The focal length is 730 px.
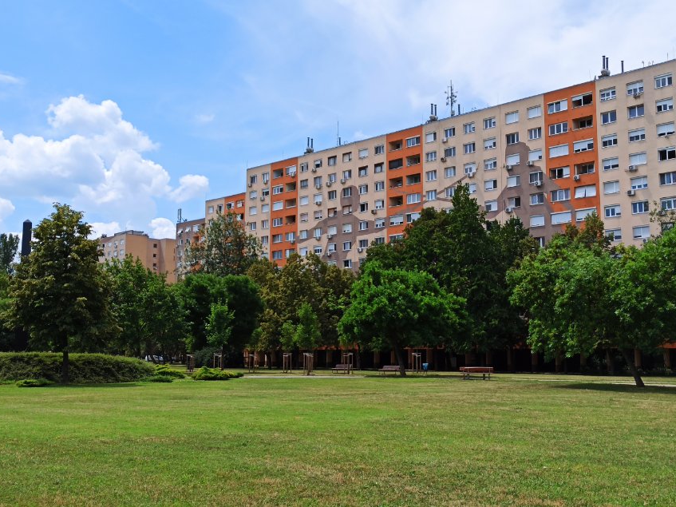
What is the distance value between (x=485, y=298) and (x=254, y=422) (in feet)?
167

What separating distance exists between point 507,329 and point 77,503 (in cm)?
6132

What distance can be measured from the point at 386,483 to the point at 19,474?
18.9 feet

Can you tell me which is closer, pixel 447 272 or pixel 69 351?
pixel 69 351

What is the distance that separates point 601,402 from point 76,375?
30.3 m

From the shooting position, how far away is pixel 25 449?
14.1 m

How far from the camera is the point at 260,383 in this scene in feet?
139

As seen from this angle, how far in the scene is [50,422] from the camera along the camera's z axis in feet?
61.4

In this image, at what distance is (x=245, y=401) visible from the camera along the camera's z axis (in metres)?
26.9

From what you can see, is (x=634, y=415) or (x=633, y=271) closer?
(x=634, y=415)

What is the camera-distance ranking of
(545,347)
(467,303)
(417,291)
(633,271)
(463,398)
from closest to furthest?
(463,398) → (633,271) → (545,347) → (417,291) → (467,303)

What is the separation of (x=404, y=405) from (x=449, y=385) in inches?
625

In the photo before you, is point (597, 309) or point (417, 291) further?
point (417, 291)

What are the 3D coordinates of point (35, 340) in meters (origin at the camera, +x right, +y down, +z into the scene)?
(-17.40, 5.01, 42.89)

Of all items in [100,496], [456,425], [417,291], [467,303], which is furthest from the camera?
[467,303]

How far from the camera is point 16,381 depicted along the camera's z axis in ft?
136

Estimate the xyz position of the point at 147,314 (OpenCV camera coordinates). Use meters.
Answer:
(-19.01, 6.06, 73.88)

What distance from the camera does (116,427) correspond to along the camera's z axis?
1758cm

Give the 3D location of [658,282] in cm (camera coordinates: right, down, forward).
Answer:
(1480, 133, 3318)

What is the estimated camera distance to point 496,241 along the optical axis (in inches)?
2778

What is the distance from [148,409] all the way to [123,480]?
12090 millimetres

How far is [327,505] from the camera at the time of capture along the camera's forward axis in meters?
9.81

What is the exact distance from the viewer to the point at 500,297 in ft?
222
